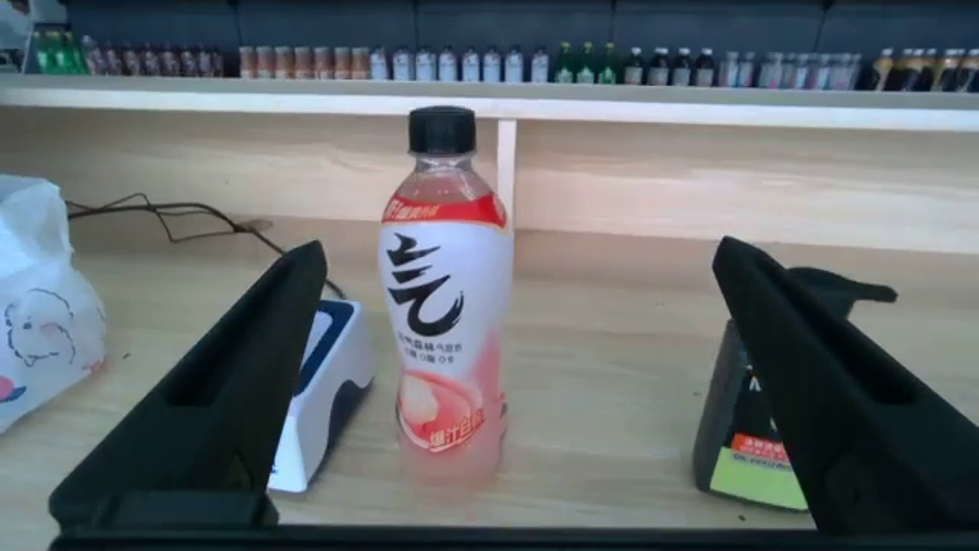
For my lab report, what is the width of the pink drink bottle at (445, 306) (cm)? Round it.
6 cm

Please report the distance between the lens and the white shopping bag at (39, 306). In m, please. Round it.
0.36 m

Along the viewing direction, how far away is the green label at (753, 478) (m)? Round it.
0.27 m

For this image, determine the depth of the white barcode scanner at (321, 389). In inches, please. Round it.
12 in

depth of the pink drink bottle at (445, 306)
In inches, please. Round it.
9 in

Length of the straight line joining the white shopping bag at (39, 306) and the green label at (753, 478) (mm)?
488 mm

